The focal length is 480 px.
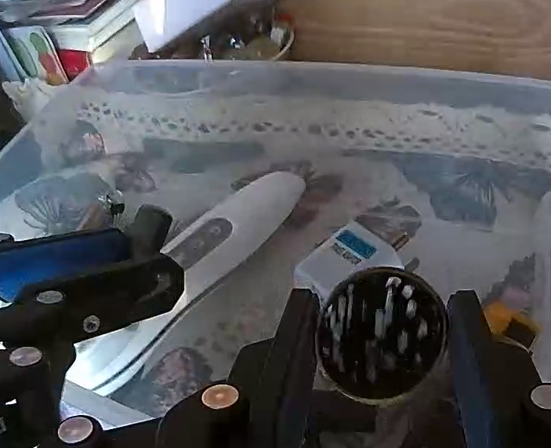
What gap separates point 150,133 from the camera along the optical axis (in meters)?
0.287

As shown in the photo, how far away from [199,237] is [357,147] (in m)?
0.105

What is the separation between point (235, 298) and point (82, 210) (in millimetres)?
118

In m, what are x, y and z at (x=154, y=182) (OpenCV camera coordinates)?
(-0.072, -0.023, 0.277)

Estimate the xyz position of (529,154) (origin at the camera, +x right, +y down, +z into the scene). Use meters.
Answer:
(0.134, -0.036, 0.230)

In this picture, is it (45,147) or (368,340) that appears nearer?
(368,340)

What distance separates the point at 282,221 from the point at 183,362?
0.252ft

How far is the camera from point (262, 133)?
11.00 inches

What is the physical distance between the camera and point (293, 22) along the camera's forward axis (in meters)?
0.319

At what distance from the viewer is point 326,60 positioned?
1.086 feet

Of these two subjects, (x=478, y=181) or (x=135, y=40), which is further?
(x=135, y=40)

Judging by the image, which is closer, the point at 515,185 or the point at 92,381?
the point at 92,381

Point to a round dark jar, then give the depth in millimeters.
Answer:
[381, 335], 116 millimeters

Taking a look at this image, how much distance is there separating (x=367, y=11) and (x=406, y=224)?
0.160 m

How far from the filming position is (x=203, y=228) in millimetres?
214

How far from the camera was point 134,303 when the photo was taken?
141mm

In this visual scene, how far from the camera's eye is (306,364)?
0.098 meters

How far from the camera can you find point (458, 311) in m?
0.103
